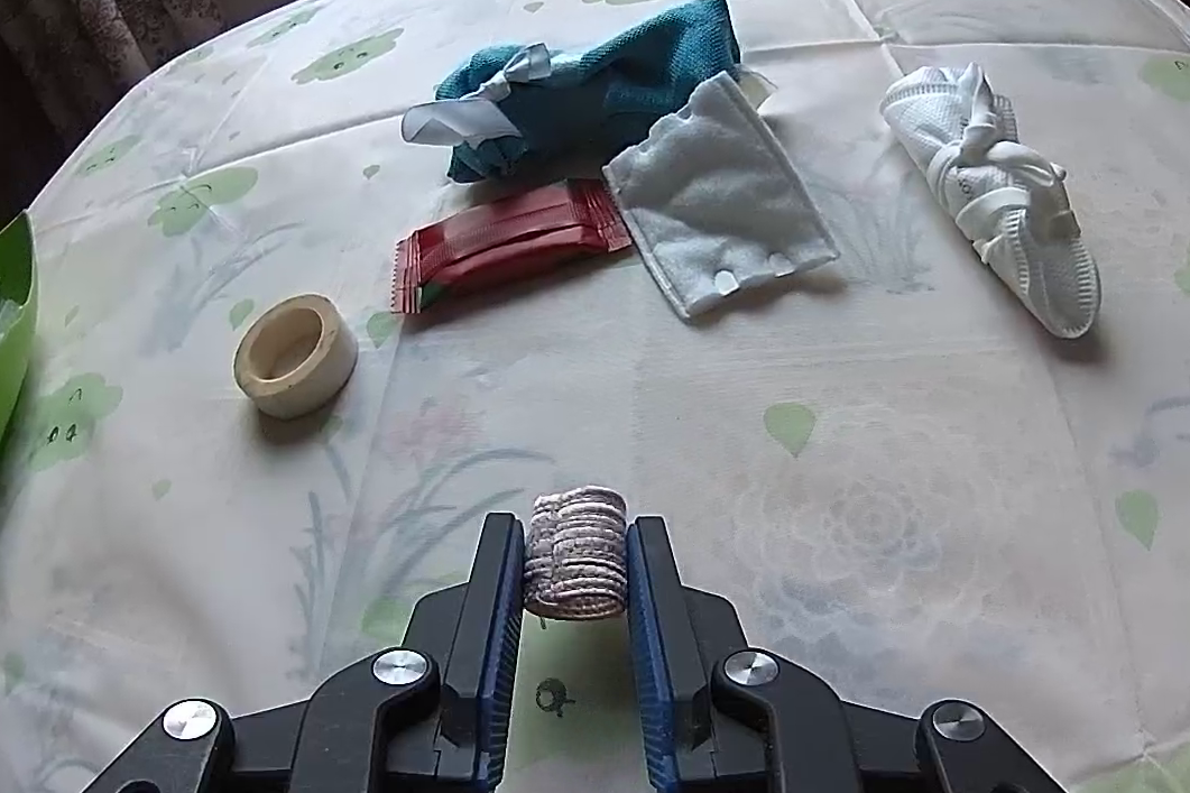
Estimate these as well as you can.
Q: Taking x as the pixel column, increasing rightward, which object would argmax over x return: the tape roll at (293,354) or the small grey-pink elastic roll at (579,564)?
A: the small grey-pink elastic roll
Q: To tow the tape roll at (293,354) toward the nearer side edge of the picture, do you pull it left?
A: yes
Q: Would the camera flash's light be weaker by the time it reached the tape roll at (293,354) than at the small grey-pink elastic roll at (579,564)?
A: yes
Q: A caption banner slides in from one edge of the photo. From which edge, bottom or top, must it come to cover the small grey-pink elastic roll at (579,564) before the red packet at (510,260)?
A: bottom
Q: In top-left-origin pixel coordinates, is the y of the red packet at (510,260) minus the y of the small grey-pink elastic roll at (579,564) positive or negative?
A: negative
